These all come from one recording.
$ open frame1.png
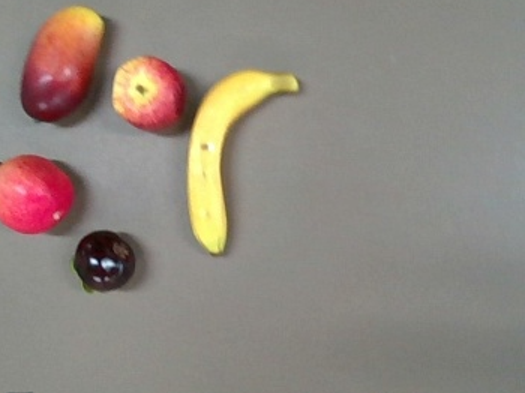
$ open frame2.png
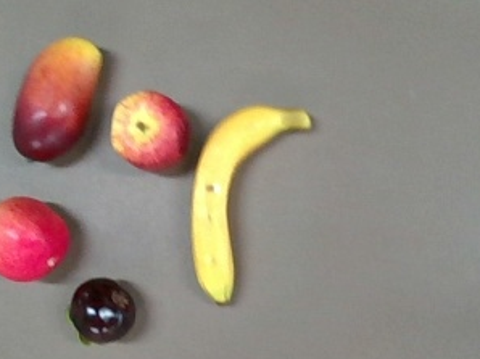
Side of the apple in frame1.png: left.
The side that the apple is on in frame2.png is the left.
